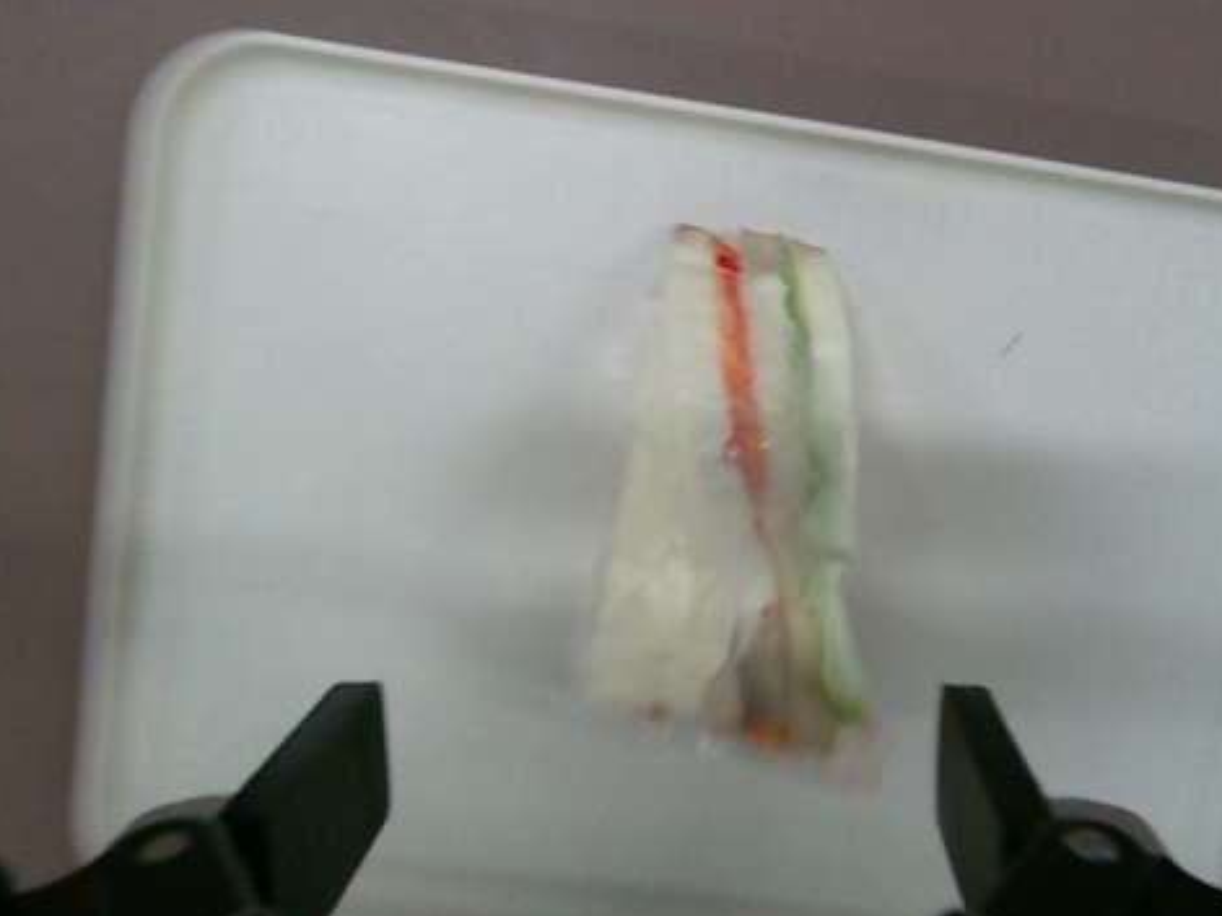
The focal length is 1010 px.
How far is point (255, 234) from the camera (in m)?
0.287
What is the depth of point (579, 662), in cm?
30.9
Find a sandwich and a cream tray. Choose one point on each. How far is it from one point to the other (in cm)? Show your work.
Sandwich: at (743, 509), depth ≈ 30.6 cm
Cream tray: at (377, 398), depth ≈ 29.5 cm
Offset across the image ≈ 11.3 cm
Depth offset = 30.6 - 29.5 = 1.1 cm
Straight-line distance = sqrt(offset across the image^2 + depth offset^2) = sqrt(11.3^2 + 1.1^2) = 11.4 cm
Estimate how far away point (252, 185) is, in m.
0.286
